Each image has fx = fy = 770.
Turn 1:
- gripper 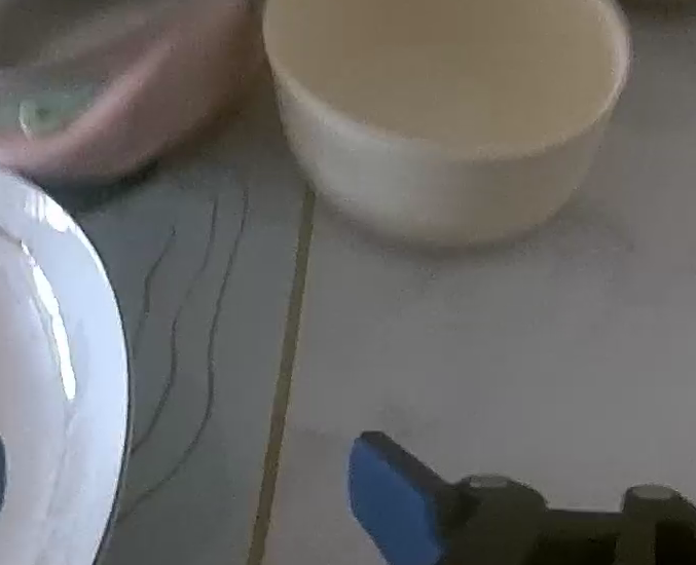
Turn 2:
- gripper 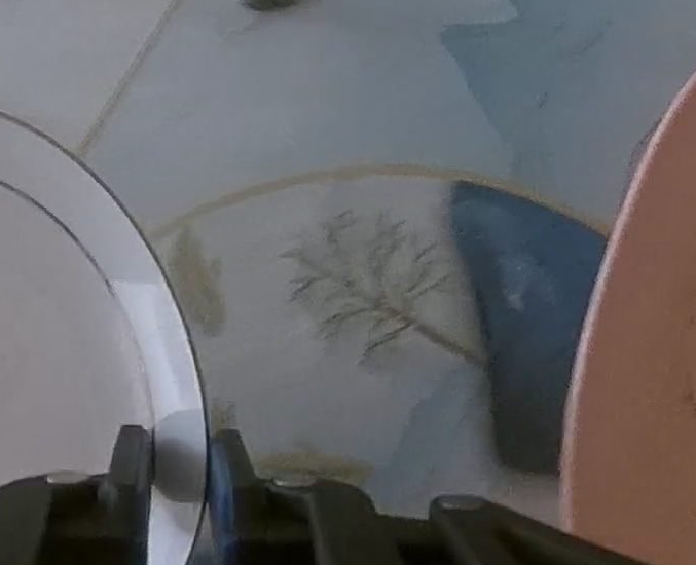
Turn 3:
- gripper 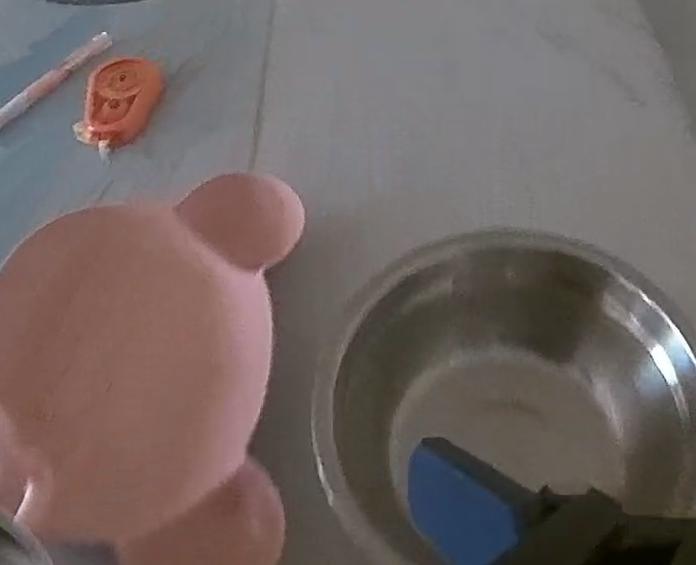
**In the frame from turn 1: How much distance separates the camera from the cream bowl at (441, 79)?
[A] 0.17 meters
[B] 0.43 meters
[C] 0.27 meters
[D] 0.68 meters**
C

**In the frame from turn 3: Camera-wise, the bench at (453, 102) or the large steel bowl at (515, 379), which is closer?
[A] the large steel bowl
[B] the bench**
A

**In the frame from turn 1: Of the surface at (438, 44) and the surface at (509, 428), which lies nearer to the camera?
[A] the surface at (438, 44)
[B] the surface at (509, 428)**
B

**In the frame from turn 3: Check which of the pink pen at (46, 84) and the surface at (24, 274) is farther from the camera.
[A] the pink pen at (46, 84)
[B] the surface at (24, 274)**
A

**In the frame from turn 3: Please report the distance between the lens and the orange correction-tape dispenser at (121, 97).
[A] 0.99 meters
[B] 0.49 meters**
B

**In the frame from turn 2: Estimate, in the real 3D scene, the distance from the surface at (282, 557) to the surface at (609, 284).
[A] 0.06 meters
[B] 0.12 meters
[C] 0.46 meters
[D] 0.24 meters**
B

